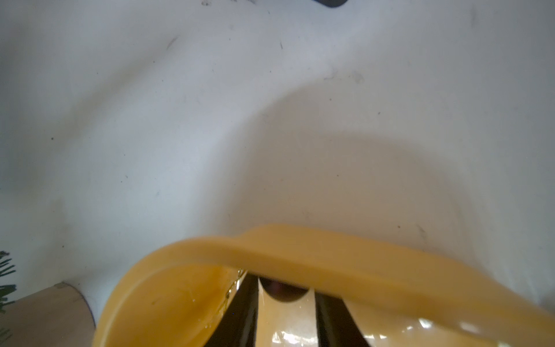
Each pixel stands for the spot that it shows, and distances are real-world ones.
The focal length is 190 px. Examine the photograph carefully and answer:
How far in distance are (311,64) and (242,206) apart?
0.279 ft

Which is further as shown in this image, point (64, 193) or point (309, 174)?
point (64, 193)

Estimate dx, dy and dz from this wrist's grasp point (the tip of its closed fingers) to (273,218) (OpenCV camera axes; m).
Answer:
(-0.006, -0.025, 0.016)

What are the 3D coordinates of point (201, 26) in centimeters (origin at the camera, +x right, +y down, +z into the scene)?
(-5.3, -8.9, 12.9)

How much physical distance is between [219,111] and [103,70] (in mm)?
117

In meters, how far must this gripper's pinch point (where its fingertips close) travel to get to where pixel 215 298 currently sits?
0.04

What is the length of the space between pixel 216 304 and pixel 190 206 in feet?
0.19

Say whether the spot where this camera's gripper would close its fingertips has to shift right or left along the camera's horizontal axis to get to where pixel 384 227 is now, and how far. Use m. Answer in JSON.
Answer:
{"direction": "right", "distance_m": 0.049}

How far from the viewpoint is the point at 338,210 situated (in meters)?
0.10

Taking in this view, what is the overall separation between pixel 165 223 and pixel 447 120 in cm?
17.3

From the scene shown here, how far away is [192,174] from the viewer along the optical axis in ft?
0.42

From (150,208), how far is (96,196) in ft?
0.19

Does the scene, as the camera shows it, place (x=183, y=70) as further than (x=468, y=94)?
Yes

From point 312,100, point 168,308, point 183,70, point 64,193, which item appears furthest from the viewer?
point 64,193

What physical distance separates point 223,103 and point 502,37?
13.9cm

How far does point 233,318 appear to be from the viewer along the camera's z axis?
68 millimetres

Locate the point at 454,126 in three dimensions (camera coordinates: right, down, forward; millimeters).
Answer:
(78, -18, 88)

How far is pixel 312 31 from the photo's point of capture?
107mm

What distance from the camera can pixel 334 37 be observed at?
103 mm

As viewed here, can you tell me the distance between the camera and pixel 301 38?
10.9 cm

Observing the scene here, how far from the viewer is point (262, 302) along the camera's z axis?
106mm

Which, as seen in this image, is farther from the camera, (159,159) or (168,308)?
(159,159)

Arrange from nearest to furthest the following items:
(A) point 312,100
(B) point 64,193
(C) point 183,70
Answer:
(A) point 312,100, (C) point 183,70, (B) point 64,193

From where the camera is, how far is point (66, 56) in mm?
171

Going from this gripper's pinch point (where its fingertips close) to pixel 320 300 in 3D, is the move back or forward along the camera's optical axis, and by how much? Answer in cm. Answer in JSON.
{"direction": "back", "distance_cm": 2.0}

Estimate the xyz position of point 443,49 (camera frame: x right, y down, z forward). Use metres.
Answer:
(0.075, -0.052, 0.090)

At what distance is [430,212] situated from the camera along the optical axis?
0.09m
